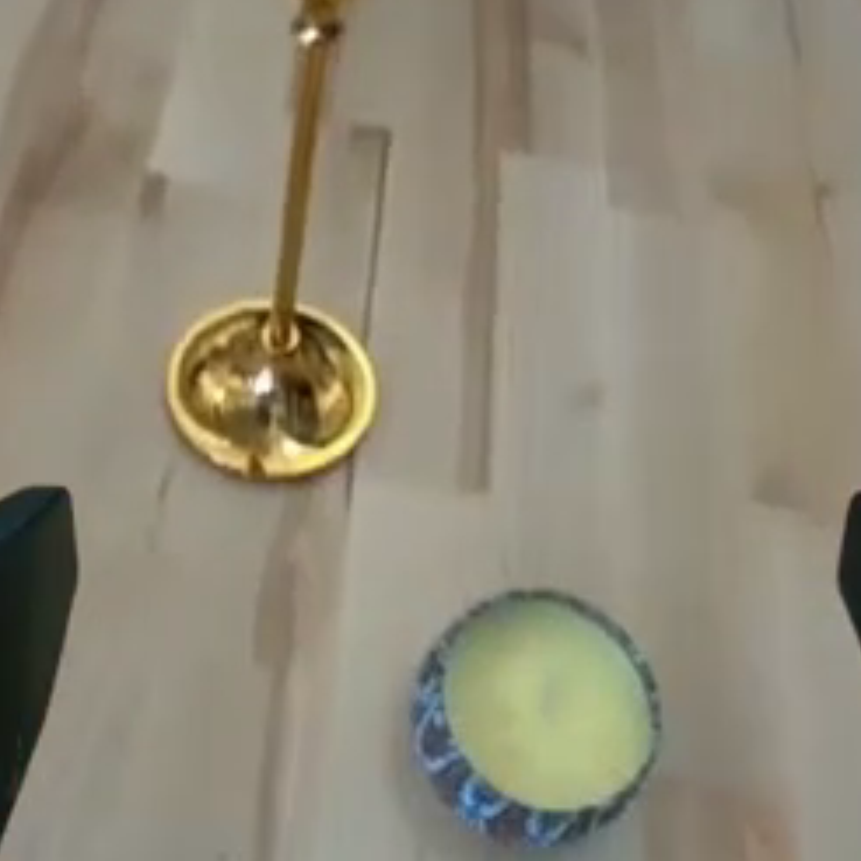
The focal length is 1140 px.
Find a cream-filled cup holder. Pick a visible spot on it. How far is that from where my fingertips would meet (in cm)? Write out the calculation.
Where the fingertips would meet: pixel (468, 537), depth ≈ 11.0 cm
Cream-filled cup holder: pixel (540, 712), depth ≈ 28.9 cm
Forward = object depth - fingertip depth = 28.9 - 11.0 = 17.9 cm
Right of the fingertips ≈ 3.5 cm
Down from the fingertips ≈ 7.6 cm
Straight-line distance = sqrt(forward^2 + right^2 + down^2) = sqrt(17.9^2 + 3.5^2 + 7.6^2) = 19.8 cm
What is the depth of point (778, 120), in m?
0.488
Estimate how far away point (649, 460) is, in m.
0.376
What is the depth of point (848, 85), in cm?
51.1
